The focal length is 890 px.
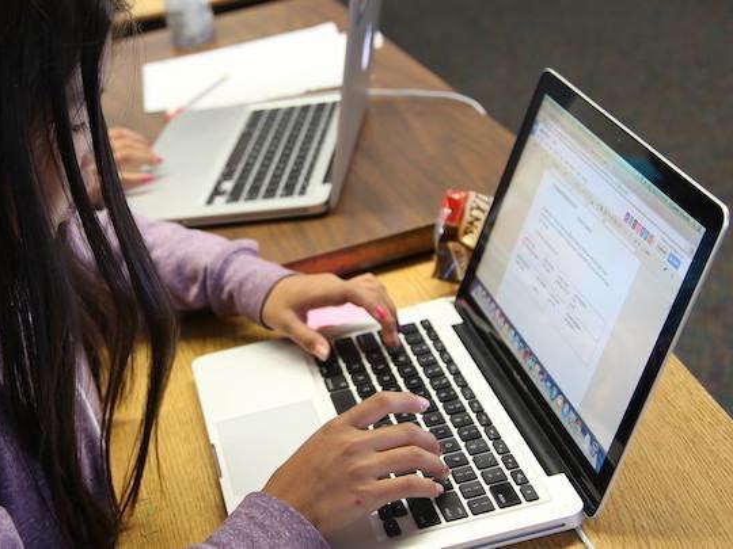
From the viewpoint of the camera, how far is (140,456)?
0.70 m

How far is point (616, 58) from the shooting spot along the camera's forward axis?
3.03 metres

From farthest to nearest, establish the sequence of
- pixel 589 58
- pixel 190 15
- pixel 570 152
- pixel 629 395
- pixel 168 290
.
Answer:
pixel 589 58, pixel 190 15, pixel 168 290, pixel 570 152, pixel 629 395

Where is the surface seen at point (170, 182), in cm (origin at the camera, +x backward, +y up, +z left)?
(-112, 12, 25)

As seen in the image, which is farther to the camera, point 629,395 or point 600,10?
point 600,10

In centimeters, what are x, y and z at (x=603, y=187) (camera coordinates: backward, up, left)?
(-68, 6, -18)

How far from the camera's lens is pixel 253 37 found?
1.56 metres

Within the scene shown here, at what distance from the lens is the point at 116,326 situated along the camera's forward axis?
0.77 metres

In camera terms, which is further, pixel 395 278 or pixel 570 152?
pixel 395 278

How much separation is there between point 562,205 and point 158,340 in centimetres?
35

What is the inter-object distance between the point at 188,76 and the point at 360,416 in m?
0.90

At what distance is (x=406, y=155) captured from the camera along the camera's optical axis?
3.80 feet

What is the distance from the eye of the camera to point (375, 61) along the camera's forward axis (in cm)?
145

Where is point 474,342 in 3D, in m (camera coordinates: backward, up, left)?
(-0.82, -0.06, -0.10)

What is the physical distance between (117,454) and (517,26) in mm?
2891

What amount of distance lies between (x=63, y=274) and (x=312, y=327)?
30cm

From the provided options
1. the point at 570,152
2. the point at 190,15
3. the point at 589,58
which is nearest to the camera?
the point at 570,152

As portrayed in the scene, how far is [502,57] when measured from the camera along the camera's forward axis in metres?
3.13

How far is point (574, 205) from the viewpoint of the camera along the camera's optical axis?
0.72 metres

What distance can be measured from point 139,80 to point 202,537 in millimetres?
942

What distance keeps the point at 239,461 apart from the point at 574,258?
1.04ft

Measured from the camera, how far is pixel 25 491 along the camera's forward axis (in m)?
0.66
